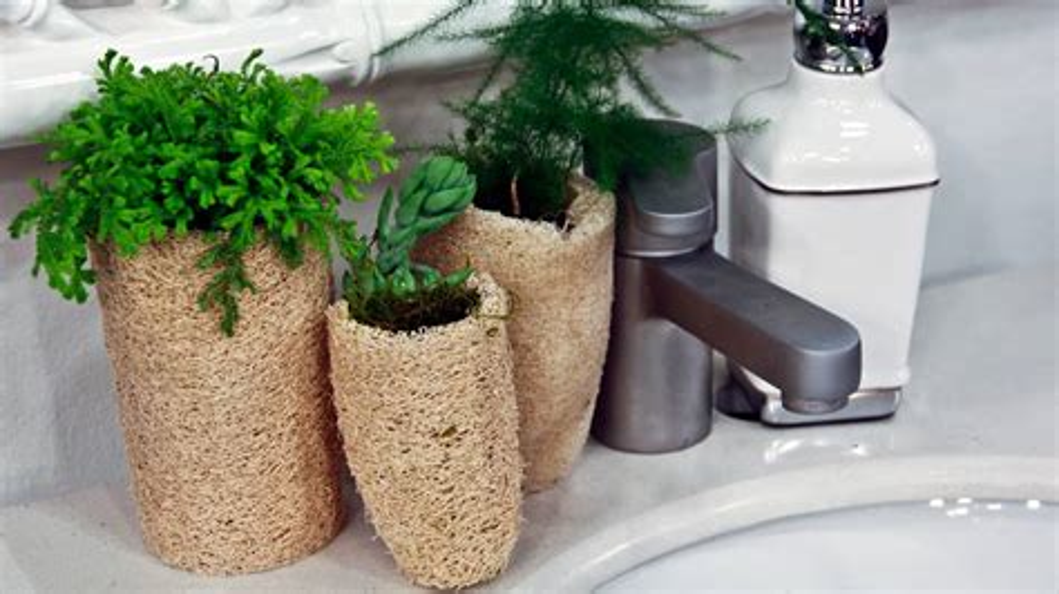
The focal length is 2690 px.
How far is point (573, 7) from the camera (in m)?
1.186
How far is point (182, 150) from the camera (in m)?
1.080
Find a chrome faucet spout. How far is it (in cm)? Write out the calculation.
Position in the image: (760, 329)
Edge pixels: (646, 262), (856, 387)
Span in pixels = √((856 − 646)² + (387 − 262)²) = 244 px
Physical span ≈ 10.4 cm
Depth = focal length × physical span ÷ span in pixels = 2690 × 10.4 ÷ 244 = 114.7 cm
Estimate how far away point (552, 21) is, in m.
1.180
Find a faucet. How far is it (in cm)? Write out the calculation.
Position in the image: (702, 318)
Edge pixels: (653, 121), (789, 412)
Span in pixels = √((789 − 653)² + (412 − 121)²) = 321 px
Physical span ≈ 14.4 cm
Depth = focal length × physical span ÷ span in pixels = 2690 × 14.4 ÷ 321 = 120.7 cm
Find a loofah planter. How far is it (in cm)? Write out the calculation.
Position in the image: (222, 409)
Edge pixels: (182, 240), (262, 566)
Span in pixels = √((262 − 182)² + (566 − 240)²) = 336 px
Physical span ≈ 14.2 cm
Depth = focal length × physical span ÷ span in pixels = 2690 × 14.2 ÷ 336 = 113.7 cm
